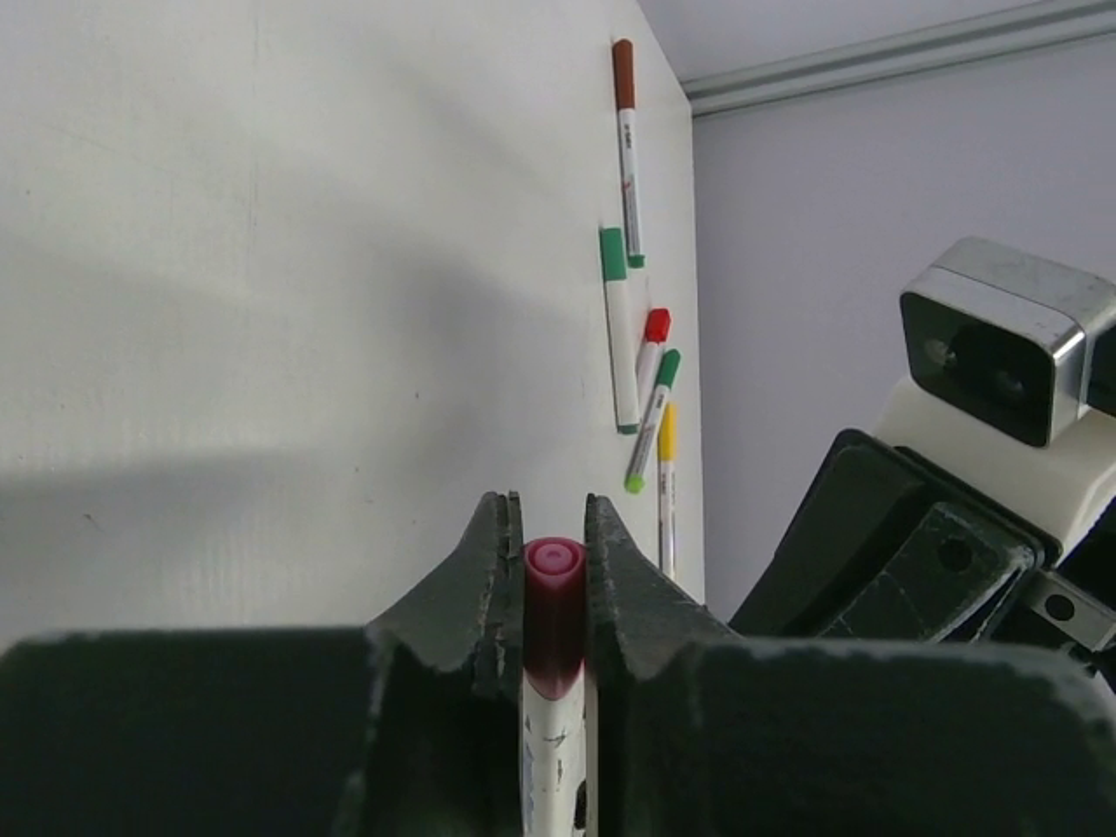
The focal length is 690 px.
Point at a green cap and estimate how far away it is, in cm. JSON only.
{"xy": [614, 260], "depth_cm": 39.6}
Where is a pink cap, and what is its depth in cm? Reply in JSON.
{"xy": [656, 330], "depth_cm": 47.1}
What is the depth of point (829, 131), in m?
0.626
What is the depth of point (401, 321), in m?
0.223
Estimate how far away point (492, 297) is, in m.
0.279
